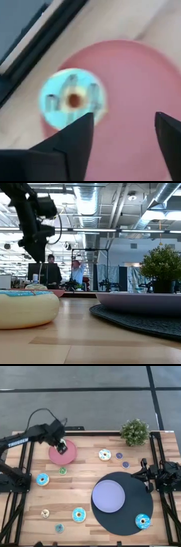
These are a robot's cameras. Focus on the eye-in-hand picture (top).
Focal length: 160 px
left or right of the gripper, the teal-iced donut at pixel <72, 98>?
Confirmed: left.

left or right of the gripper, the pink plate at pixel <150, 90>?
Confirmed: right.

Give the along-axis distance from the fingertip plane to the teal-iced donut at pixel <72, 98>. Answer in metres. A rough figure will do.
Looks like 0.09 metres.

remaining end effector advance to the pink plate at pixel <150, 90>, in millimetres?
About 118 millimetres along the axis.

